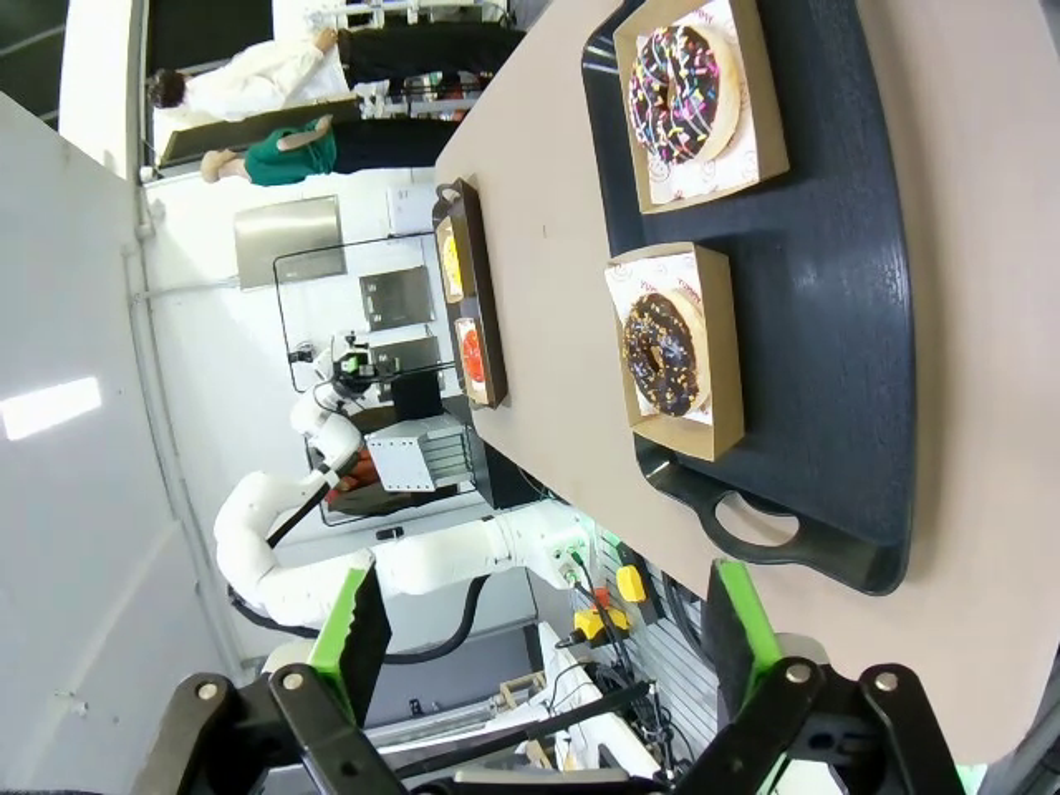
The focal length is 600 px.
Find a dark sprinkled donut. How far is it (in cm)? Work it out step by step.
Location: (656, 338)
Edges: (645, 296), (675, 415)
Apparent size = sqrt((675 - 645)**2 + (415 - 296)**2) = 123 px
Real size ~ 9.1 cm
Depth = focal length * real size / apparent size = 600 * 9.1 / 123 = 44.4 cm
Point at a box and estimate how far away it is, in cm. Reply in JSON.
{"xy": [752, 158], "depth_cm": 29.8}
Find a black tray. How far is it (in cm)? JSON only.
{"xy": [812, 239], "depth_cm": 30.4}
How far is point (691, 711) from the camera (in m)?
0.86
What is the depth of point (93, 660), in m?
2.01
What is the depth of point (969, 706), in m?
0.24
